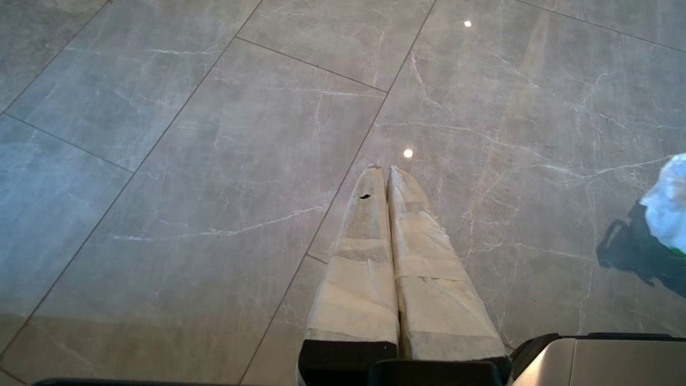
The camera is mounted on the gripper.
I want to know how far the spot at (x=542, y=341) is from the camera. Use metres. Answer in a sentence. The spot at (x=542, y=341) has a depth from the camera of 0.441 m.
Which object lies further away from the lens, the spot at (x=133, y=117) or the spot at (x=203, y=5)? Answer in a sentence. Of the spot at (x=133, y=117) and the spot at (x=203, y=5), the one sitting further away is the spot at (x=203, y=5).
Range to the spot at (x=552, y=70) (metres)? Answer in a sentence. The spot at (x=552, y=70) lies at roughly 0.910 m from the camera.
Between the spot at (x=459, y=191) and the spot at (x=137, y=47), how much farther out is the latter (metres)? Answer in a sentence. The spot at (x=137, y=47) is farther from the camera than the spot at (x=459, y=191) by 0.172 m.
